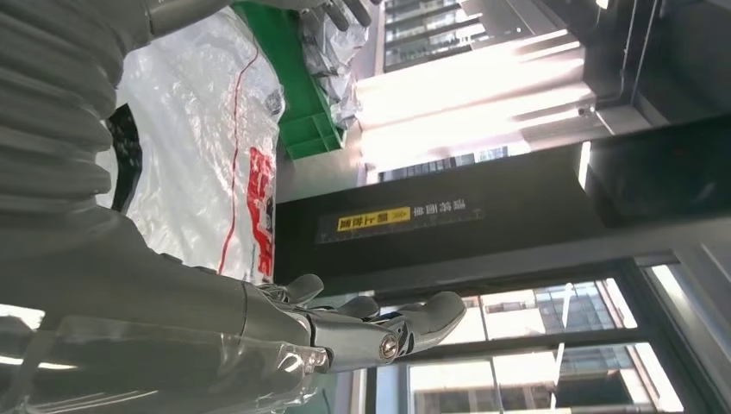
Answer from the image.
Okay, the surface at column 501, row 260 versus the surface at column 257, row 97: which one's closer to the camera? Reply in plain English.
Pretty sure it's the surface at column 501, row 260.
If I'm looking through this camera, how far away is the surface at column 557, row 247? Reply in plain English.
That's 32.4 centimeters.
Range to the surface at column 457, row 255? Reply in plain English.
Around 34.8 centimeters.
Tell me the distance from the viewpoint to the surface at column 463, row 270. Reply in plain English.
I'd estimate 35.1 centimeters.
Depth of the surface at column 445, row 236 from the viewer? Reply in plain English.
Looks like 36.7 centimeters.
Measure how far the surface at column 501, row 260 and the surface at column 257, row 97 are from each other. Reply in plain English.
roughly 30.0 centimeters
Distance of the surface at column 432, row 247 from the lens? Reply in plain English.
Somewhere near 36.4 centimeters.
